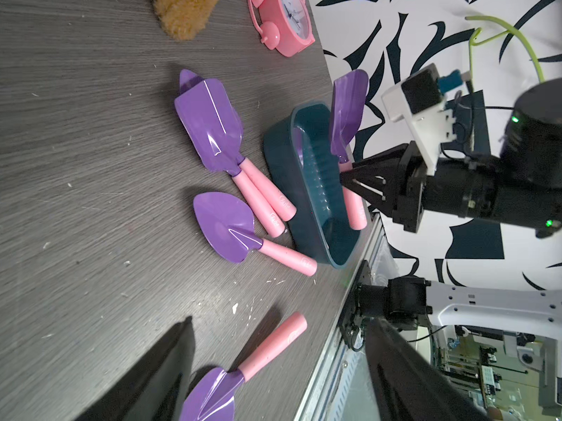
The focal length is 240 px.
The pink shovel handle seen at [294, 326] sits 236 mm from the gripper's fingertips.
Along the tool axis, the purple shovel seen at [210, 401] sits beyond the tool tip by 65 mm.
The sideways correction needed to align the end effector with the purple shovel seen at [210, 401] is 66 mm left.
In the camera picture, the jaws need to travel toward the purple shovel seen at [210, 401] by going down.
